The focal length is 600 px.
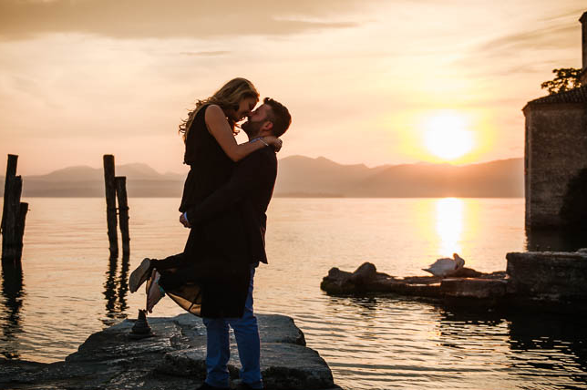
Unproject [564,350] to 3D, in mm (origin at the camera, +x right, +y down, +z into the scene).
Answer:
(4245, 2436, 9642)

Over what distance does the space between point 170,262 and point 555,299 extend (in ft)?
33.9

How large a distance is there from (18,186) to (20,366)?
49.9ft

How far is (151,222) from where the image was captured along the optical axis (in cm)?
5772

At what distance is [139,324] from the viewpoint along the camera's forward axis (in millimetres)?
6704

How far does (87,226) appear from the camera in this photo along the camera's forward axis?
5088cm

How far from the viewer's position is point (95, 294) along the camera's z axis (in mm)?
15266

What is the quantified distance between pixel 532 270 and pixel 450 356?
4659 mm

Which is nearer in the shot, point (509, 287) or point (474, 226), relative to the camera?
point (509, 287)

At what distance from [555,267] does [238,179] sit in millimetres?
10234

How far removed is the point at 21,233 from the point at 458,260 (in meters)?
14.5

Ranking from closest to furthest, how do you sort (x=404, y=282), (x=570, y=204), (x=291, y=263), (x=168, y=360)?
(x=168, y=360)
(x=404, y=282)
(x=291, y=263)
(x=570, y=204)

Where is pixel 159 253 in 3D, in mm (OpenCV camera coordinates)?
(-6067, 2671, 27087)

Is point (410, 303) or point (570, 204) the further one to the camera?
point (570, 204)

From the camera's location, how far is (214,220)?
4.28m

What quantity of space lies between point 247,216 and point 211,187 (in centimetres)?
33

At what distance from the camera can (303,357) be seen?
5.34m

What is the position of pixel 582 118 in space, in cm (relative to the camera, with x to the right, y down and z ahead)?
(1842, -491, 3917)

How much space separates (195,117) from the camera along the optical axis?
4302 millimetres

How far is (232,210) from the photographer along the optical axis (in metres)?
4.30

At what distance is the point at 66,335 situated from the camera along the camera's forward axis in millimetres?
10350

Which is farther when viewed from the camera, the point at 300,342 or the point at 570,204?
the point at 570,204

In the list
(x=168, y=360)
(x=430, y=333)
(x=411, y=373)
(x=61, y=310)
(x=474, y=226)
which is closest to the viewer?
(x=168, y=360)
